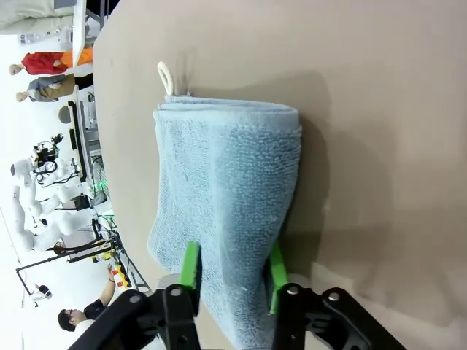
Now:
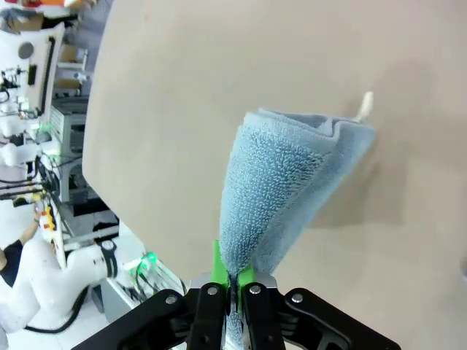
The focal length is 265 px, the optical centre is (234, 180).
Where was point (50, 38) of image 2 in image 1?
[70, 103]
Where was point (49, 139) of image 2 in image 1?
[105, 199]
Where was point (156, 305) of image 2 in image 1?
on the gripper
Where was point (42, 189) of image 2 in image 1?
[111, 247]
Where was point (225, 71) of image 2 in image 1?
hidden
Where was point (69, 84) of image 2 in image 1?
hidden
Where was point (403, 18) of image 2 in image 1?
out of view
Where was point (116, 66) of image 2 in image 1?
[108, 128]
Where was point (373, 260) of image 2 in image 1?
out of view
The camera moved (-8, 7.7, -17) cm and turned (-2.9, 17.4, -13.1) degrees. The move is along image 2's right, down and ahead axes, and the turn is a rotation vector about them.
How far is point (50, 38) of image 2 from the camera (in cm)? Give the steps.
Match in image 1: (70, 103)
Lens distortion: too large to triangulate
Depth ≈ 107.3 cm
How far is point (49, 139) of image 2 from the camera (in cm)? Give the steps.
Match in image 1: (105, 199)
Lens distortion: too large to triangulate
Depth ≈ 158.7 cm
